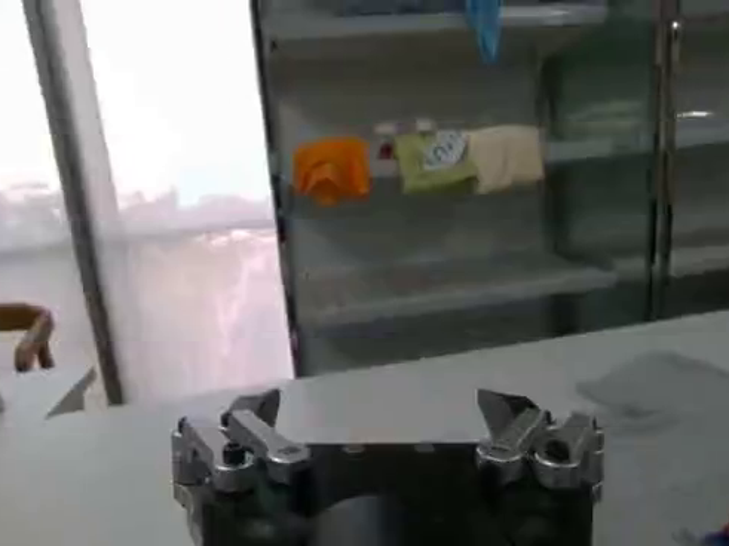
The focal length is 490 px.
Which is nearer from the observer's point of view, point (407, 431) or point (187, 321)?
point (407, 431)

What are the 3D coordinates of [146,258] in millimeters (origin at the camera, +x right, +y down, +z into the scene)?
(-783, -51, 1722)

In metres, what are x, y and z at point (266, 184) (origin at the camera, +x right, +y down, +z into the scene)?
(-0.347, -0.311, 1.715)

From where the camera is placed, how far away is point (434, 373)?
686mm

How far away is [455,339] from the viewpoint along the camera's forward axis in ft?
5.607

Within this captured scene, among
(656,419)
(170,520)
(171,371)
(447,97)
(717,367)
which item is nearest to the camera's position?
(170,520)

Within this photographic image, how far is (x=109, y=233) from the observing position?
168.8cm

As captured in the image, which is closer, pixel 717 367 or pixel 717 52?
pixel 717 367

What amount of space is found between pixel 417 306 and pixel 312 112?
721 mm

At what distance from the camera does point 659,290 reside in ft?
4.258

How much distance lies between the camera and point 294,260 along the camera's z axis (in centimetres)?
157.9

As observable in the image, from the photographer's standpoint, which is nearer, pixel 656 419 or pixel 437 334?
pixel 656 419

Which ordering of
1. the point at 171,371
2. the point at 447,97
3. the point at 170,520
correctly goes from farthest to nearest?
the point at 171,371, the point at 447,97, the point at 170,520

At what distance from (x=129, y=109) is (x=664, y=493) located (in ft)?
5.764

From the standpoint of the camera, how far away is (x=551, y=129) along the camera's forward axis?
5.401 ft

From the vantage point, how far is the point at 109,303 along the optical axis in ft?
5.690

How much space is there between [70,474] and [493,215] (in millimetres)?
1442

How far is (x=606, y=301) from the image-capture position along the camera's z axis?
1498 millimetres

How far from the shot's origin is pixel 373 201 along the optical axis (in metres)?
1.587

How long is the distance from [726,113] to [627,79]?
0.869 m

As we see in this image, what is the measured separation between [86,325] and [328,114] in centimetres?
115.5

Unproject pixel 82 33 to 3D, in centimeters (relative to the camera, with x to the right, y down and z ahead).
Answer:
(-92.1, -78.2, 155.2)

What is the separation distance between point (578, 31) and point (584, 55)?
76 millimetres
